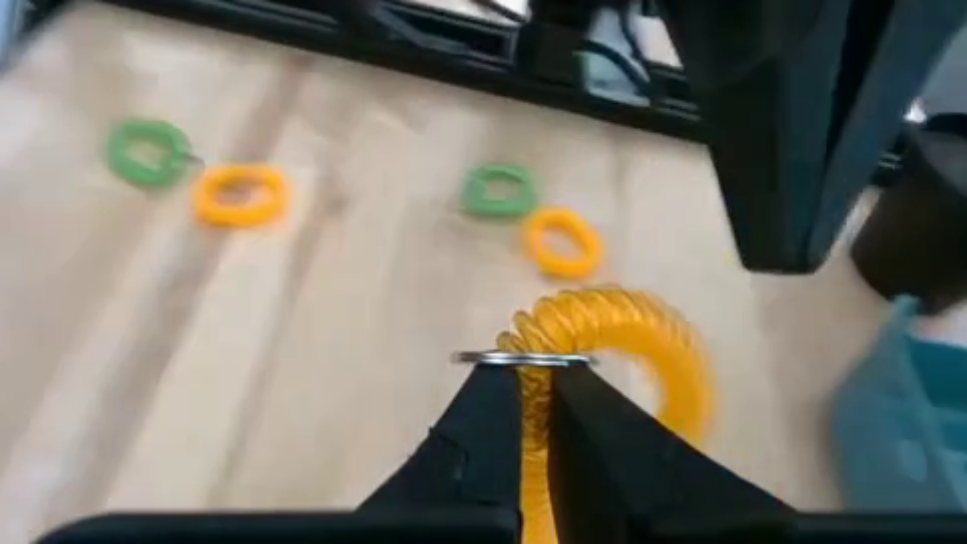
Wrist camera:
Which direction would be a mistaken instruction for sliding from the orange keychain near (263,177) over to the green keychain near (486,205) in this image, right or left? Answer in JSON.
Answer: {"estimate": "left"}
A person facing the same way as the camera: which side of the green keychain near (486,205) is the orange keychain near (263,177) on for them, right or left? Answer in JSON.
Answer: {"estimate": "left"}
